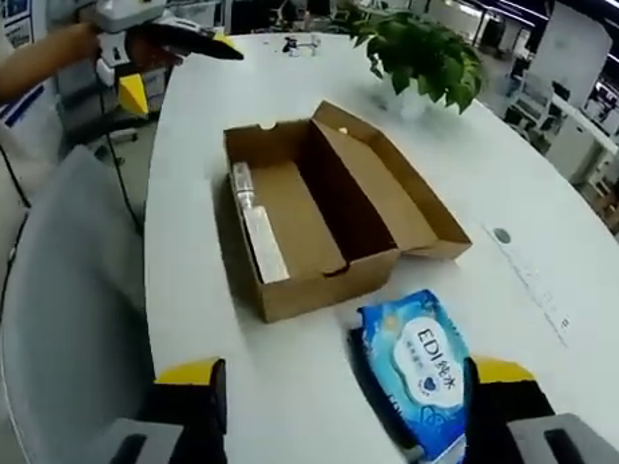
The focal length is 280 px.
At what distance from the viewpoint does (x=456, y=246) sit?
1.070ft

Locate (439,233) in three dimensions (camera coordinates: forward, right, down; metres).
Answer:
(0.411, 0.203, 0.001)

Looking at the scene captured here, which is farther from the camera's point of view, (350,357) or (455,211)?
(455,211)

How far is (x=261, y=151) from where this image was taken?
1.552ft

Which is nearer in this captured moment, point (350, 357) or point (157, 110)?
point (350, 357)

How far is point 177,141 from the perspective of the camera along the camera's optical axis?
21.61 inches

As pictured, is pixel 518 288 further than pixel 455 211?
No

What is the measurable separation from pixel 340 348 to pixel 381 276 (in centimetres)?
9.7

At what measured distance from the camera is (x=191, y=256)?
368 millimetres

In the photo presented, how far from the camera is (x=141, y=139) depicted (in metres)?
1.88

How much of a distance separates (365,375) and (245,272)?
0.644 ft

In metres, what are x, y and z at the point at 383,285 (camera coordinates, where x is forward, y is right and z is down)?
(0.341, 0.092, 0.067)

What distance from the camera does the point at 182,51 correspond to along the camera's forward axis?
26.2 cm

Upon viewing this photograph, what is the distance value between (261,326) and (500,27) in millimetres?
6523

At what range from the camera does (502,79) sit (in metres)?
3.53

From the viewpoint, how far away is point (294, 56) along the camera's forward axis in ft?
3.33

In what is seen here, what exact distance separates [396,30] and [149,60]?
1.726 feet

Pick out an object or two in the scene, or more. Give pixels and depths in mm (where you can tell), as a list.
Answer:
- brown cardboard shoe box (316,211): 437 mm
- potted green plant (427,55): 524 mm
- pale chair (74,322)
